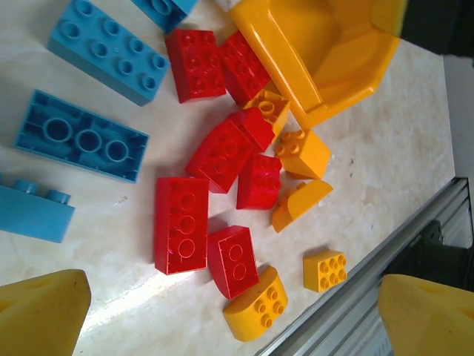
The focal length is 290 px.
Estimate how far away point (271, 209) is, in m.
0.279
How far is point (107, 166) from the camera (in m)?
0.177
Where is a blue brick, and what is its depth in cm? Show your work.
Pixel: (87, 38)
Opposite edges: (95, 77), (124, 28)
Size in pixels = sqrt((124 - 95)^2 + (77 - 28)^2) = 57 px
Actual size ≈ 3.5 cm
Depth = focal length * actual size / size in pixels = 290 * 3.5 / 57 = 17.8 cm
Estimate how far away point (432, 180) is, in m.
0.537
